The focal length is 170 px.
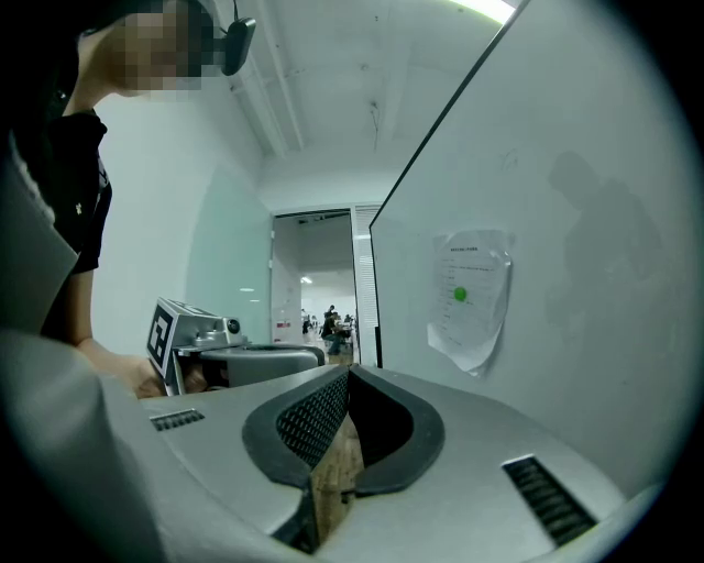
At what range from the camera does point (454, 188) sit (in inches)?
12.29

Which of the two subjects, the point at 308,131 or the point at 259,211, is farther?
the point at 308,131

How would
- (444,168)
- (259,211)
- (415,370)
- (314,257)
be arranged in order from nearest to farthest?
(444,168)
(415,370)
(259,211)
(314,257)

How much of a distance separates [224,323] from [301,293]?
11.273 ft

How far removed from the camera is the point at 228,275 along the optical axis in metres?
1.03

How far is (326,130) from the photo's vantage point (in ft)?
5.53

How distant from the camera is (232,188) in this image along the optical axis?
1.04m

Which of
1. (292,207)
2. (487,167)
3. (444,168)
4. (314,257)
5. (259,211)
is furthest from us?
(314,257)

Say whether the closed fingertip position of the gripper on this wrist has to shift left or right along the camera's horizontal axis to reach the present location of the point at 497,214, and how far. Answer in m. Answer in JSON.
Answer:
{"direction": "right", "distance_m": 0.260}

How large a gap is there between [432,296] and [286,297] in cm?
248.5

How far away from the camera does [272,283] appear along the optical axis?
1521 millimetres

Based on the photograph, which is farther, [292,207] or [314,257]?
[314,257]

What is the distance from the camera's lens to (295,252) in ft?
10.07

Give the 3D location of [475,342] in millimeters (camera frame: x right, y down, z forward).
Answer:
(244, 123, 273)

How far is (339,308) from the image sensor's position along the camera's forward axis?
3.44 m

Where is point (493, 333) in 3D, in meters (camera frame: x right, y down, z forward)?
(0.253, 0.096, 0.237)

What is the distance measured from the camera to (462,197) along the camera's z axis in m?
0.30

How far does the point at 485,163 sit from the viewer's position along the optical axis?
223mm

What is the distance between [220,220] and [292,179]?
1.08m

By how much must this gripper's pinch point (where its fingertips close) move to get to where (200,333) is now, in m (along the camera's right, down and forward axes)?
(-0.141, -0.001, 0.019)

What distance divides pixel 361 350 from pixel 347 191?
1.60m

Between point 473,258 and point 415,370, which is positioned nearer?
point 473,258

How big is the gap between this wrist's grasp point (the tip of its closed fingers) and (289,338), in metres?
2.26

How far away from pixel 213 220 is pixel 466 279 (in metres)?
1.38

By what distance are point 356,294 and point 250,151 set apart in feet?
6.74

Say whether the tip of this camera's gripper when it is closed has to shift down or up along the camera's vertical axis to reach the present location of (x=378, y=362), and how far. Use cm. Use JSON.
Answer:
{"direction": "down", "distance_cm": 36.1}

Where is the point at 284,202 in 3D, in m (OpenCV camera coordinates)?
(-0.738, -0.846, 1.645)
